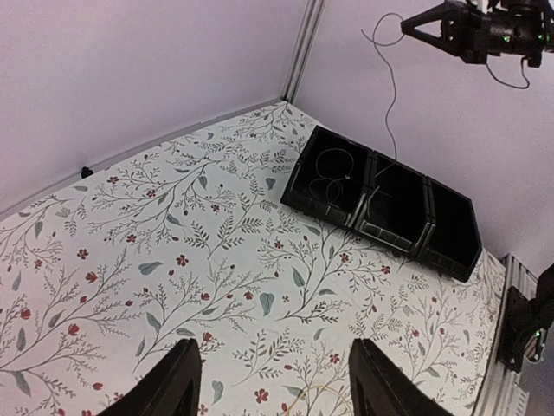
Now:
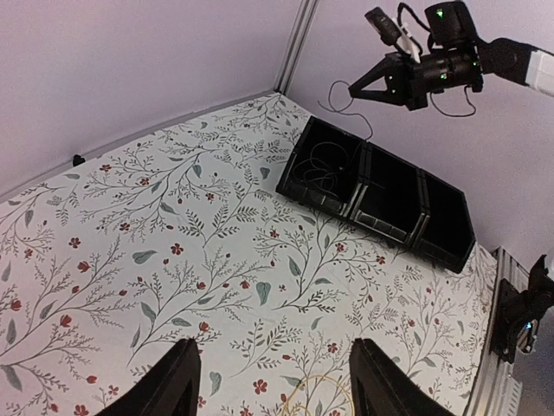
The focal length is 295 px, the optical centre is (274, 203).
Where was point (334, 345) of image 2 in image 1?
[336, 355]
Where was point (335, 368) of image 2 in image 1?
[337, 379]
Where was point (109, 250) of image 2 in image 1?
[116, 262]
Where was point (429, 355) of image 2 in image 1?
[433, 365]
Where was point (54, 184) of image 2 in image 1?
[62, 196]
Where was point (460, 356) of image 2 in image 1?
[465, 366]
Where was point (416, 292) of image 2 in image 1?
[422, 302]
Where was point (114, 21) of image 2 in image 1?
[118, 36]
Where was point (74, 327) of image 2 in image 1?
[82, 335]
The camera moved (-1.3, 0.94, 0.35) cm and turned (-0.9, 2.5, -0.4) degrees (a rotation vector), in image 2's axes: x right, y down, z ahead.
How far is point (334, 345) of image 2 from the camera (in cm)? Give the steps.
Same point in image 1: (336, 355)
Lens distortion: too large to triangulate
Estimated depth ≈ 33.8 cm
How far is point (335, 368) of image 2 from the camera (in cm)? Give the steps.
Same point in image 1: (337, 379)
Lens distortion: too large to triangulate
Estimated depth ≈ 31.7 cm
